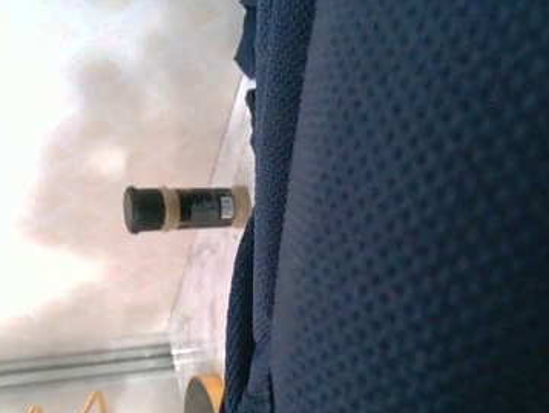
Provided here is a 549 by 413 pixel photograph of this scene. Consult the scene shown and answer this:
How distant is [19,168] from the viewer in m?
0.578

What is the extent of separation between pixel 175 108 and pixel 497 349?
55.0cm

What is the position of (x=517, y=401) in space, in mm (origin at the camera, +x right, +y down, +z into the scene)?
(20, 16, 48)

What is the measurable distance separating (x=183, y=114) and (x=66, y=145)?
0.355 feet

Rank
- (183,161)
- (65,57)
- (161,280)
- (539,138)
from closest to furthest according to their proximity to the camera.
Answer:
(539,138), (65,57), (183,161), (161,280)

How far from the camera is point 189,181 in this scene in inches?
25.90

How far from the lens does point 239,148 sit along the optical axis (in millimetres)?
577

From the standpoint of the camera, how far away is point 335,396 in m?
0.053

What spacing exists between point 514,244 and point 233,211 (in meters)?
0.509

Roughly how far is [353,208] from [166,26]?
0.489 metres

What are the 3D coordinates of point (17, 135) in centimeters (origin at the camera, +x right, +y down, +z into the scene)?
(-22.1, -5.9, 55.1)

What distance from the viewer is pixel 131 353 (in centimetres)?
89.1

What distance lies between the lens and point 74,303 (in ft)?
2.524

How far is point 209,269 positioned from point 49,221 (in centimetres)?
17.0

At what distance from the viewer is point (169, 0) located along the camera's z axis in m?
0.495

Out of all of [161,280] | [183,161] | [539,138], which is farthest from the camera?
[161,280]

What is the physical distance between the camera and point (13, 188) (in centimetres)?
59.6

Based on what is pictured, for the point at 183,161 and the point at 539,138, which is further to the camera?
the point at 183,161

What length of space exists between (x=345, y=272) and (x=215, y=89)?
1.755 ft

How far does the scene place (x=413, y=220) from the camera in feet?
0.162

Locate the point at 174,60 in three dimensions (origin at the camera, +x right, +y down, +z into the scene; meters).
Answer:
(-0.084, -0.122, 0.538)

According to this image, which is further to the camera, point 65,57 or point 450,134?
point 65,57
